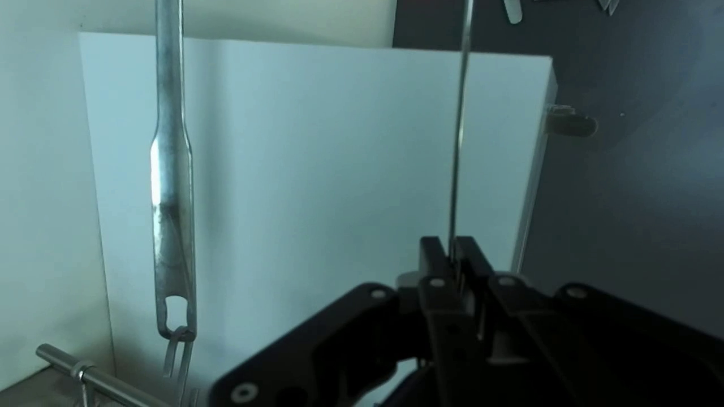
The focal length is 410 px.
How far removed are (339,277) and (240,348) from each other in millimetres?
112

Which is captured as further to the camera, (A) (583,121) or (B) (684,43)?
(B) (684,43)

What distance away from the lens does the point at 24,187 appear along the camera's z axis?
0.300 metres

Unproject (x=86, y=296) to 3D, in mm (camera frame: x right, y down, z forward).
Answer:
(-243, 80, 361)

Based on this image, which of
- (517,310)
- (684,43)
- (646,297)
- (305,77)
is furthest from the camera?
(646,297)

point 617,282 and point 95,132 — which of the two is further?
point 617,282

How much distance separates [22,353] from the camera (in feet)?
1.058

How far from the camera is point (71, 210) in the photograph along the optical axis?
0.333 meters

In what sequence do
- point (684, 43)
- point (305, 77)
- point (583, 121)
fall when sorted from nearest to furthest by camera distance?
point (305, 77)
point (583, 121)
point (684, 43)

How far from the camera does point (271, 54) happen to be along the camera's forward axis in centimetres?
24.5

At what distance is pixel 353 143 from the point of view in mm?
236

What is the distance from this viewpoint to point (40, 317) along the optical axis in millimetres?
329

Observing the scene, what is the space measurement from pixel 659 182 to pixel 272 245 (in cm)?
66.0

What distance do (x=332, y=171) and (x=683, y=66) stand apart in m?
0.647

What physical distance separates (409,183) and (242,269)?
0.141 m

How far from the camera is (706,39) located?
60.3 cm

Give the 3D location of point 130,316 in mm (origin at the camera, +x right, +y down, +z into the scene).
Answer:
(-210, 100, 372)

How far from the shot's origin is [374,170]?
23.5 cm

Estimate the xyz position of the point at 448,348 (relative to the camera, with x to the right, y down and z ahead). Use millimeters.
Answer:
(18, 31, 89)

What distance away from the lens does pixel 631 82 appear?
2.130ft

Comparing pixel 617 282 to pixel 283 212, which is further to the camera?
pixel 617 282

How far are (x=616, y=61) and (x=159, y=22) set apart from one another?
26.88 inches

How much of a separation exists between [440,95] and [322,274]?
0.435 ft
